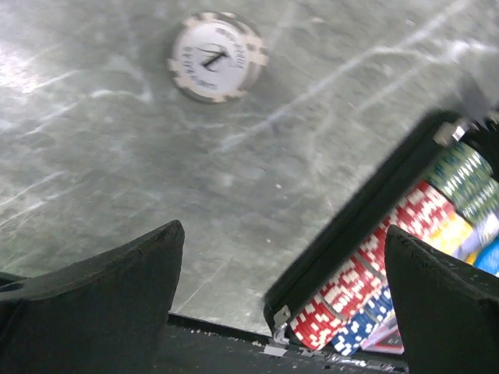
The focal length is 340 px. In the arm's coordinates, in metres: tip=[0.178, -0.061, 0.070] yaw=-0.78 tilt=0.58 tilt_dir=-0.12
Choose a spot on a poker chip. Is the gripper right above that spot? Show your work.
Poker chip: pixel (217, 60)
Spot straight below the gripper: (238, 168)
Error right in the image ~ -0.007 m
Error up in the image ~ 0.062 m
Image right, in the arm's axes = (cos(yaw), sin(yaw)) = (cos(-0.78), sin(-0.78)) = (0.711, -0.703)
Image up, in the arm's axes = (-sin(yaw), cos(yaw)) = (0.703, 0.711)
Move = error right * image right + error up * image up = -0.007 * (0.711, -0.703) + 0.062 * (0.703, 0.711) = (0.039, 0.049) m
New position = tip + move = (0.178, -0.061) + (0.039, 0.049) = (0.217, -0.012) m
Length of the move = sqrt(0.039**2 + 0.049**2) = 0.063 m
Lined up (within 0.02 m)? 0.063 >= 0.02, so no
